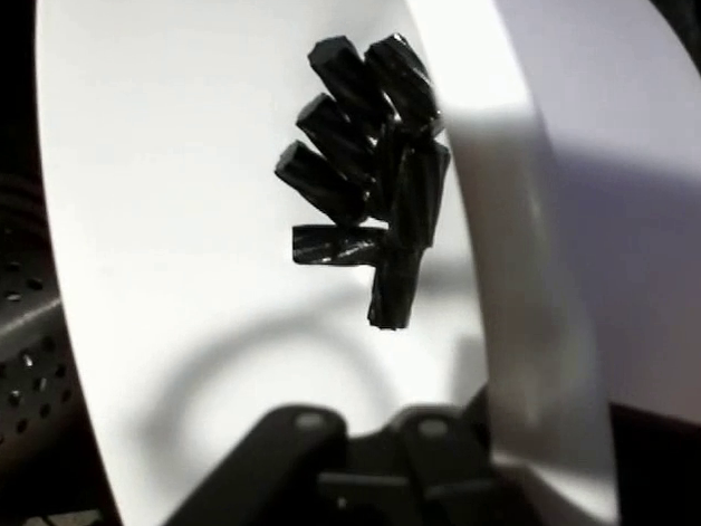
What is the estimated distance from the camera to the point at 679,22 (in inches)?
11.55

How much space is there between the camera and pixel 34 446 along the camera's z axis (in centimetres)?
42.2

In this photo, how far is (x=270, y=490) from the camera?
106 millimetres

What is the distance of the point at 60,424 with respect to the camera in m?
0.43

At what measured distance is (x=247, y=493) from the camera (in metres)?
0.10

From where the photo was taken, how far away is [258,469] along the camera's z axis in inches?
4.35

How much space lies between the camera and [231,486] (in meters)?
0.11

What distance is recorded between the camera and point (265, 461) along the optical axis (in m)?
0.11
